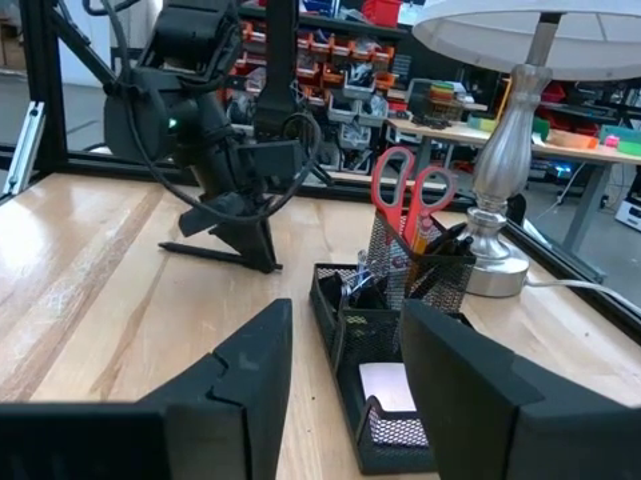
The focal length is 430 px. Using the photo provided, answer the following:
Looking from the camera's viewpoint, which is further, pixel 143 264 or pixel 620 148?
pixel 620 148

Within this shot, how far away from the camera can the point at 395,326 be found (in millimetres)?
340

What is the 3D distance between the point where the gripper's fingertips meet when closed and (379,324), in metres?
0.235

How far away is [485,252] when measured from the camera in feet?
1.655

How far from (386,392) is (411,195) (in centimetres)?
18.9

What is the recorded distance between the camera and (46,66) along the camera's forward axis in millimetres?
599

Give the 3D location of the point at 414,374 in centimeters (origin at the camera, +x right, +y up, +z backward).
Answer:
(2.0, -2.9, -9.4)

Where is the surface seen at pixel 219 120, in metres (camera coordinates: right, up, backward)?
(-0.099, 0.117, -0.418)

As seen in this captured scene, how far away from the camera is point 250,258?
467 mm

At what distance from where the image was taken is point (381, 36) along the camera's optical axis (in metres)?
2.101

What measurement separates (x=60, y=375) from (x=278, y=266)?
0.782 feet

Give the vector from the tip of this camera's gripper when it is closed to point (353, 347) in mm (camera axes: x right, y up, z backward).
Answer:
(18, -62, -219)

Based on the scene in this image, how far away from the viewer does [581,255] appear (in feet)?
9.942

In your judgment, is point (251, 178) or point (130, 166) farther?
point (130, 166)

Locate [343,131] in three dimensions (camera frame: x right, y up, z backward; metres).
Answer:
(0.116, 0.554, -2.212)

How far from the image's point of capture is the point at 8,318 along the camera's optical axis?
1.109ft

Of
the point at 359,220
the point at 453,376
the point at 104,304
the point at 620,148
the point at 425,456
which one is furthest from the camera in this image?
the point at 620,148

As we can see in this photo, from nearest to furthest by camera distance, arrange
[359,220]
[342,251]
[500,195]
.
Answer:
[500,195], [342,251], [359,220]

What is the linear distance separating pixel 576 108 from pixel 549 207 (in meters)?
0.810

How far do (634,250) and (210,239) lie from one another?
145.23 inches

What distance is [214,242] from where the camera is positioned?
1.706ft

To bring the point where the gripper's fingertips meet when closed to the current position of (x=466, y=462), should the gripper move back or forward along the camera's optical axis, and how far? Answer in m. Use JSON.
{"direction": "back", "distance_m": 0.037}

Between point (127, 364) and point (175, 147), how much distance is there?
189 mm

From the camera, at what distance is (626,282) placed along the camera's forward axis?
2.714 m

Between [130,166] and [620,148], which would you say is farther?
[620,148]

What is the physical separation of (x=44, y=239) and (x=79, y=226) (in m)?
0.049

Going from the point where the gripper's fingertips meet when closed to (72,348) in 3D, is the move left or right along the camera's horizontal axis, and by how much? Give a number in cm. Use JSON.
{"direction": "left", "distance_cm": 19.4}
